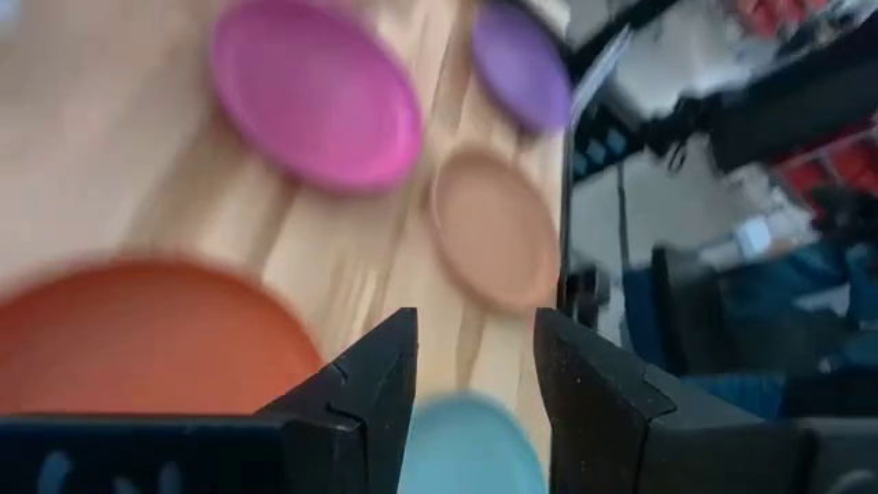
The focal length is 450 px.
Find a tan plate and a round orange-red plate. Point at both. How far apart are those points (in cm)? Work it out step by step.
Tan plate: at (489, 212), depth ~ 50.4 cm
Round orange-red plate: at (141, 335), depth ~ 25.9 cm
Difference across the image ~ 24.8 cm
Depth difference = 50.4 - 25.9 = 24.5 cm
Total distance = sqrt(difference across the image**2 + depth difference**2) = sqrt(24.8**2 + 24.5**2) = 34.9 cm
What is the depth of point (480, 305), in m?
0.448
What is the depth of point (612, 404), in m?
0.069
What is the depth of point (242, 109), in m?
0.349
